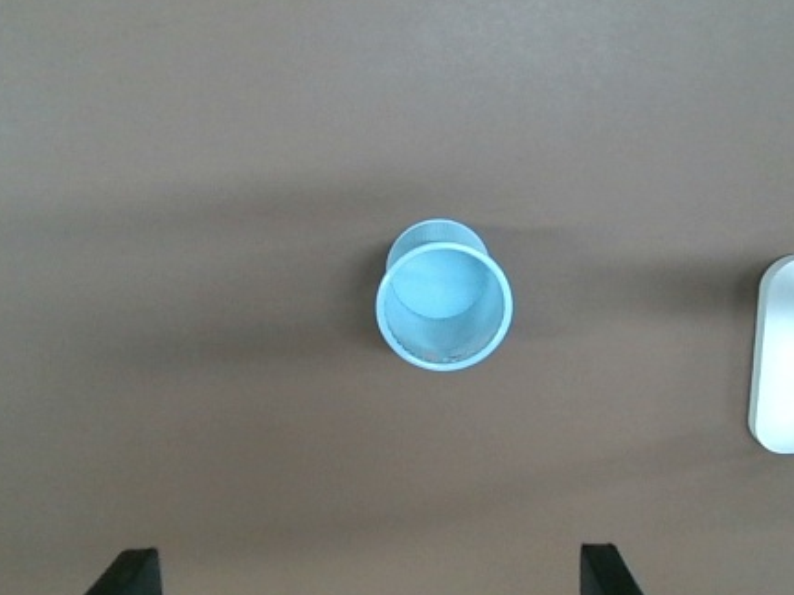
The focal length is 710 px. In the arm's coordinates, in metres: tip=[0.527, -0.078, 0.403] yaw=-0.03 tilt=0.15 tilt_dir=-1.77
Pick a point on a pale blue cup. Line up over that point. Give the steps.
Pale blue cup: at (443, 294)
Where the gripper would land: (413, 240)
Gap right in the image: about 0.022 m
Gap up in the image: about -0.041 m
Image right, in the arm's axes = (cos(yaw), sin(yaw)) = (cos(-0.03), sin(-0.03)) = (1.000, -0.030)
Image up, in the arm's axes = (-sin(yaw), cos(yaw)) = (0.030, 1.000)
Move = gap right * image right + gap up * image up = 0.022 * (1.000, -0.030) + (-0.041) * (0.030, 1.000) = (0.021, -0.042) m
New position = tip + move = (0.527, -0.078) + (0.021, -0.042) = (0.548, -0.120) m
Length of the move = sqrt(0.021^2 + (-0.042)^2) = 0.047 m
Lined up to begin with (within 0.02 m)? 0.047 >= 0.02, so no
